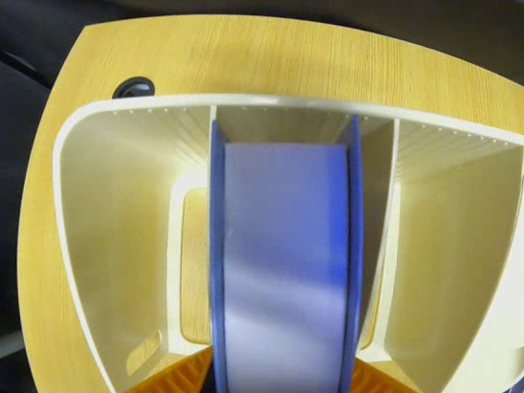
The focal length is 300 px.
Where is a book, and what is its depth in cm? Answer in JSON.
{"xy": [282, 299], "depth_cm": 8.9}
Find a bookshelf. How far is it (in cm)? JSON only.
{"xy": [115, 242], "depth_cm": 18.8}
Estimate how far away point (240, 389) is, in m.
0.089
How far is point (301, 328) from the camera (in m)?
0.089
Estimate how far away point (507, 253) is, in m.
0.128
